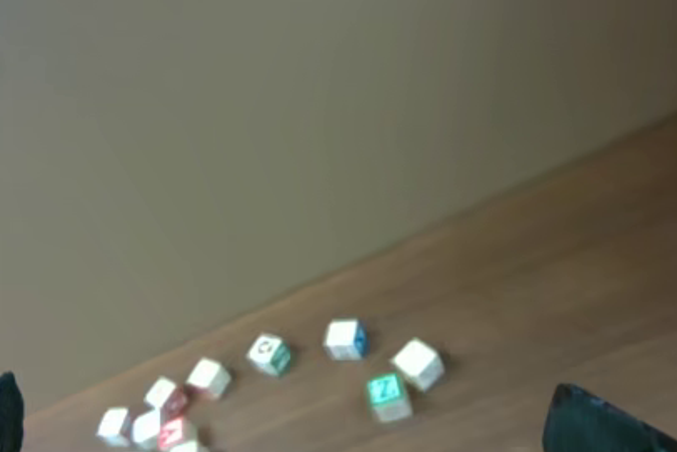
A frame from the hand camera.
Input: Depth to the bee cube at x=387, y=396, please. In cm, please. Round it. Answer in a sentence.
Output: The bee cube at x=387, y=396 appears at a camera distance of 50cm.
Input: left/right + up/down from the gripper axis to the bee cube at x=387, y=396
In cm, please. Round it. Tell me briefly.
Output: It's 9cm right and 29cm down in the gripper's frame.
